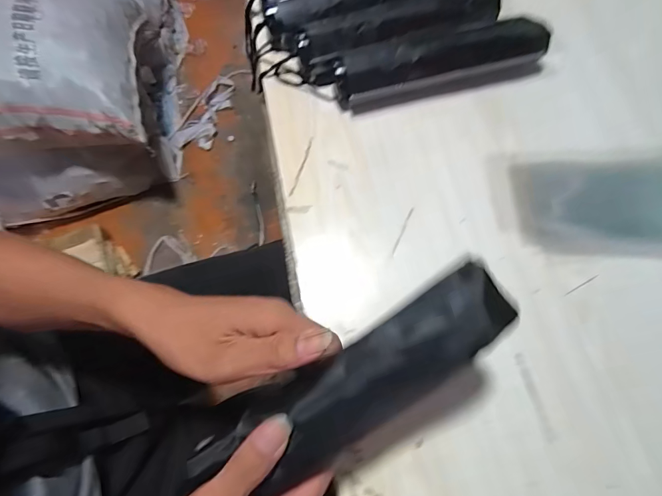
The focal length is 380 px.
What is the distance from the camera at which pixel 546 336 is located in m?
0.343

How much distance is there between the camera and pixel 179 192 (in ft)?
4.278

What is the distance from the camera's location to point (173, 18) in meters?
1.466

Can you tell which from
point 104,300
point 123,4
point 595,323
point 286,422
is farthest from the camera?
point 123,4

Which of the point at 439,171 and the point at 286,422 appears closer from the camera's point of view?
the point at 286,422

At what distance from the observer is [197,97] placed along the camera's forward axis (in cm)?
142.5

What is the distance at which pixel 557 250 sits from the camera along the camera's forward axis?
0.368 meters

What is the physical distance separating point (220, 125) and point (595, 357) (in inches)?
52.57

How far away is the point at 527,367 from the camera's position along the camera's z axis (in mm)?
332

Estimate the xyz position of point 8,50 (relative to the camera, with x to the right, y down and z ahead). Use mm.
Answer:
(-698, -427, 888)

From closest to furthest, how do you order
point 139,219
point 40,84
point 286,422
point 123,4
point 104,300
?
1. point 286,422
2. point 104,300
3. point 40,84
4. point 123,4
5. point 139,219

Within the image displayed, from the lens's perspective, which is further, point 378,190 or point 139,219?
point 139,219

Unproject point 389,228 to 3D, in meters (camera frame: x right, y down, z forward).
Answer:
(0.061, -0.019, 0.390)

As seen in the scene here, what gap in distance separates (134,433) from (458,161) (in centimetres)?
44.2

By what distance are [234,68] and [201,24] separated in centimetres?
34.3

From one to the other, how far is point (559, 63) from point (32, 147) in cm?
119.2

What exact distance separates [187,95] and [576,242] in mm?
1402

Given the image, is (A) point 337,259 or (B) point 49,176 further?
(B) point 49,176

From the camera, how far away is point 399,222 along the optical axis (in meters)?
0.390

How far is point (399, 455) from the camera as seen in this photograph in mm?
315

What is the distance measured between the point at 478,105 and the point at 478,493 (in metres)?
0.390

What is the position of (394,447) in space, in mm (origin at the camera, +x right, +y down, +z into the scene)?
(55, 172, 317)

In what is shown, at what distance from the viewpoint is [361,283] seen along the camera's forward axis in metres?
0.378
